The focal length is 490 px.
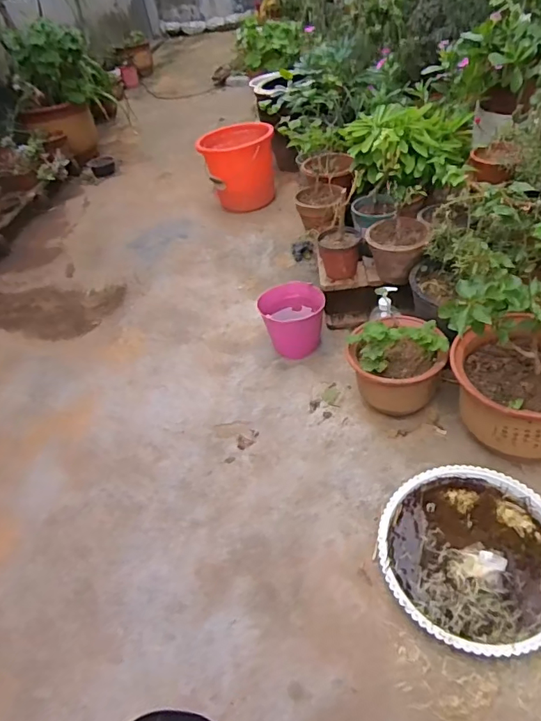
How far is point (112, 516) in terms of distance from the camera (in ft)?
3.543

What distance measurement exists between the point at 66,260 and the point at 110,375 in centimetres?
90.0

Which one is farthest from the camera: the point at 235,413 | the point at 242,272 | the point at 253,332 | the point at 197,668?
the point at 242,272

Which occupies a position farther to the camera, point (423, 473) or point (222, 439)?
point (222, 439)

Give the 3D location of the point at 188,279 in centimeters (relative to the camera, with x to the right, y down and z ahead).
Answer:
(-30.0, -30.5, 182.7)

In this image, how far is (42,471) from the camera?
1199 mm

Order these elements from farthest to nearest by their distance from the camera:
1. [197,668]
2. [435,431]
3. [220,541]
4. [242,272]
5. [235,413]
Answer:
[242,272]
[235,413]
[435,431]
[220,541]
[197,668]

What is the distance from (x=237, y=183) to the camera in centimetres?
206.0

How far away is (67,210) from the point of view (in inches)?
102.72

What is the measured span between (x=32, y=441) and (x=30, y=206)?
175.2cm

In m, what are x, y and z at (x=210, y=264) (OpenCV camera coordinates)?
(-0.227, -0.374, 1.880)

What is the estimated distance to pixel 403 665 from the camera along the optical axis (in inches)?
32.01

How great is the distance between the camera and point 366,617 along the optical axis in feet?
2.860

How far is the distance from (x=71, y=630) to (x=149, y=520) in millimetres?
232

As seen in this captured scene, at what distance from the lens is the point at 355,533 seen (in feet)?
3.236

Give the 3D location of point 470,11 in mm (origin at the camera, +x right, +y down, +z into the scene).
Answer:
(663, -1159, 1509)

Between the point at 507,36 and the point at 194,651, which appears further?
the point at 507,36

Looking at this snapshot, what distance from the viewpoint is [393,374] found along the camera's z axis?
1104 millimetres

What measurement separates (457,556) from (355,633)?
0.219 metres

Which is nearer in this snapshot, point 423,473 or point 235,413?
point 423,473

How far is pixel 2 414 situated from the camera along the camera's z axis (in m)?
1.395

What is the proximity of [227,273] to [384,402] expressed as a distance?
92.7 centimetres

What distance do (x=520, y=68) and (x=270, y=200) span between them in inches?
47.34
